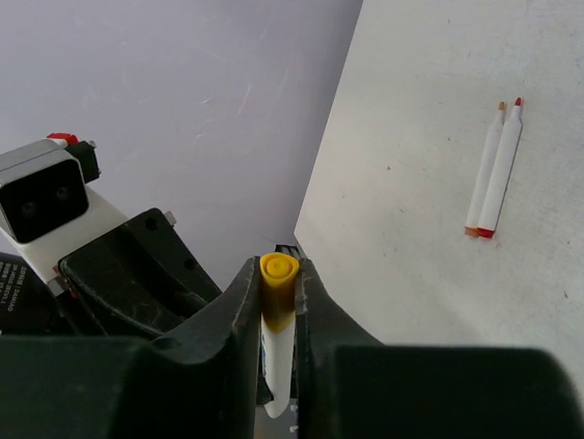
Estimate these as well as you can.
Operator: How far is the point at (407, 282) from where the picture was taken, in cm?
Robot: 42.0 cm
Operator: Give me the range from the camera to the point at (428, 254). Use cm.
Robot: 39.5 cm
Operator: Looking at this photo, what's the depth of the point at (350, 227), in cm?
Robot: 56.6 cm
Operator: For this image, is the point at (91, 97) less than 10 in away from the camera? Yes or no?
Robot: No
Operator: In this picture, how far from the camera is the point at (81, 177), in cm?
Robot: 22.2 cm
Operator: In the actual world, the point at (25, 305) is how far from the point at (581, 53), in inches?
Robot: 15.9 in
